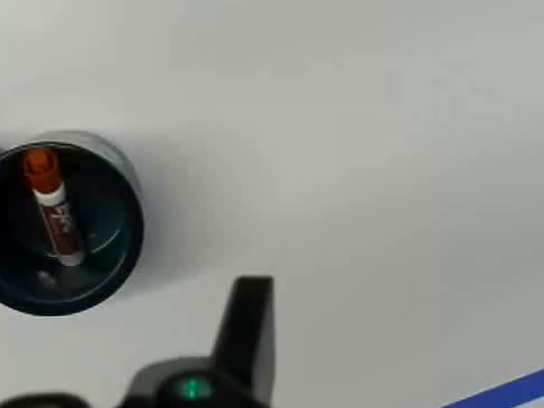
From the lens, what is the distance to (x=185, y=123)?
57.3 cm

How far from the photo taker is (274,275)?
60.5 centimetres

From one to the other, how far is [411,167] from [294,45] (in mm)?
123

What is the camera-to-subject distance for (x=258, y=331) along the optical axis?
134mm

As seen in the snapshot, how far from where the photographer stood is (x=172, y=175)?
1.902 ft

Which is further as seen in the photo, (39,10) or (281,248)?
(281,248)

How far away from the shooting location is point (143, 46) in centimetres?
55.8

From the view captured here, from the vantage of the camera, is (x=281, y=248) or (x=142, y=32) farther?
(x=281, y=248)

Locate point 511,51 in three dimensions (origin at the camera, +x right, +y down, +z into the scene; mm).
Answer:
(174, -111, 590)

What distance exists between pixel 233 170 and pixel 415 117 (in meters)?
0.136

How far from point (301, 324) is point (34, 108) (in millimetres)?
241

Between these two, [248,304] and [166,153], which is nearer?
[248,304]

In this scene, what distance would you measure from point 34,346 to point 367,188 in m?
0.261

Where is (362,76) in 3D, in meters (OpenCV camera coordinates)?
(0.064, -0.090, 0.580)

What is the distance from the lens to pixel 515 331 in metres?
0.642

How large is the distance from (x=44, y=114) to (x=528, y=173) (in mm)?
349

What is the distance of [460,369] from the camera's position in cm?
64.3

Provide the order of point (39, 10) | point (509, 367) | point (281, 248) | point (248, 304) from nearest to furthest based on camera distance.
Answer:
point (248, 304)
point (39, 10)
point (281, 248)
point (509, 367)

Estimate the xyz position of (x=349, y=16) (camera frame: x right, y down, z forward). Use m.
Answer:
(0.054, -0.130, 0.570)

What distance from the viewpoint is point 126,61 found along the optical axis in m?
0.559

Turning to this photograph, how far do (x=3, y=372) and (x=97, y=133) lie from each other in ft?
0.599

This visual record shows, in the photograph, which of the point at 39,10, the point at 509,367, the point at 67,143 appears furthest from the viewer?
the point at 509,367

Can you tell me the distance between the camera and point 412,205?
0.606 meters
